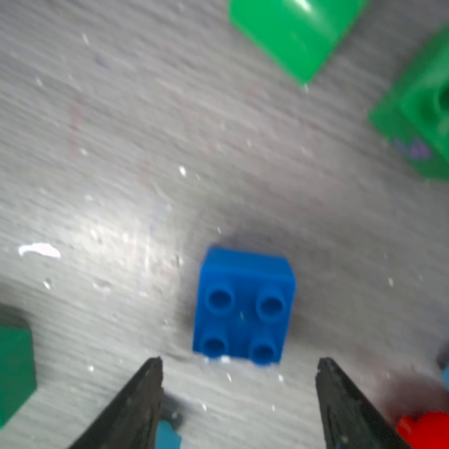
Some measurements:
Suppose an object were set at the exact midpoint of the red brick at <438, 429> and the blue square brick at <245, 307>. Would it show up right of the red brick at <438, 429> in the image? no
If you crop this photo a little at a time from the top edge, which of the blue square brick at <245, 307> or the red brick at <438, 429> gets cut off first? the blue square brick
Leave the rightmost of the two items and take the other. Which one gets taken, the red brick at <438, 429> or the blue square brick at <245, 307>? the blue square brick
